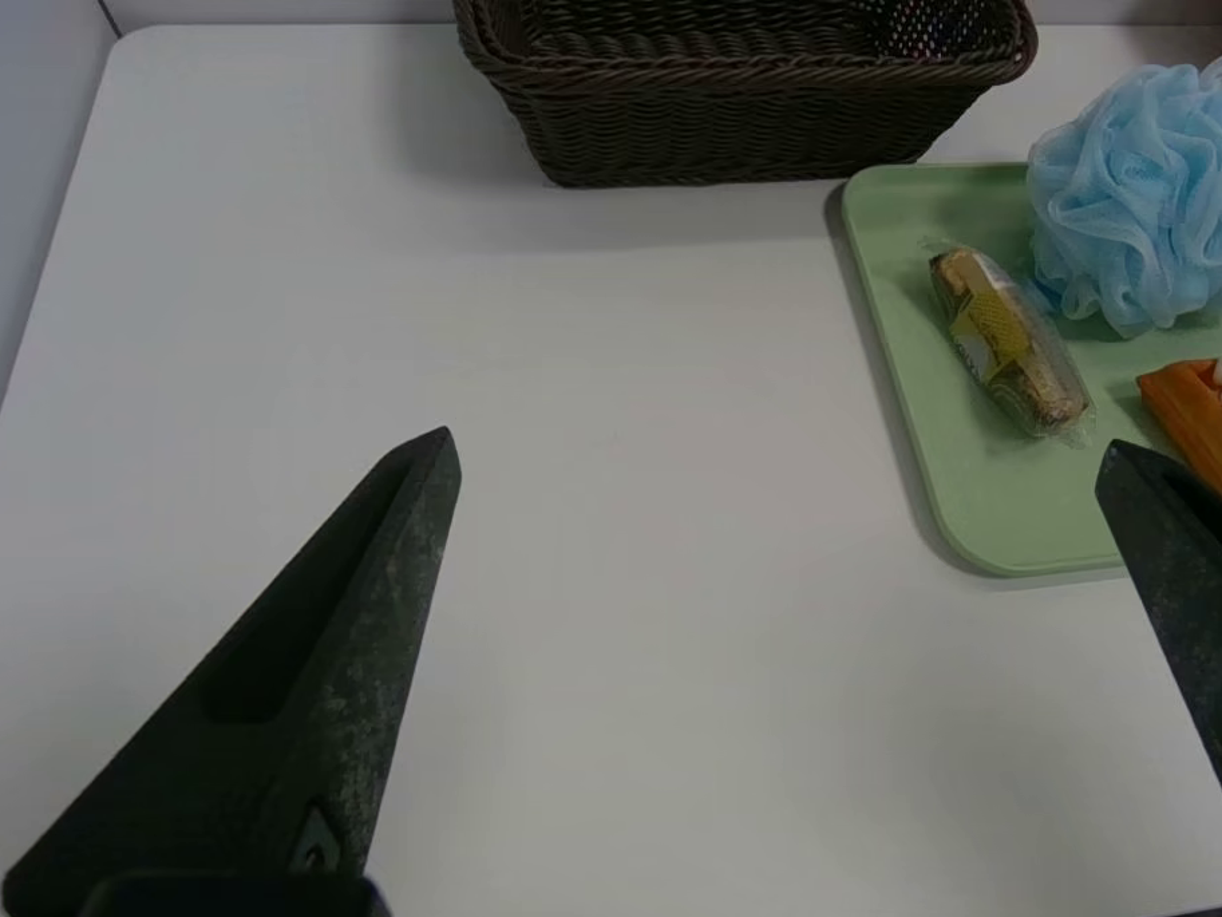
Between the white counter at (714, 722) and the green tray, which is nearer the lens?
The white counter

What's the depth to the dark brown wicker basket (cm)?
46cm

In three-dimensional space, how far apart are the wrapped bar at (1009, 340) and the white counter (cm)?
24cm

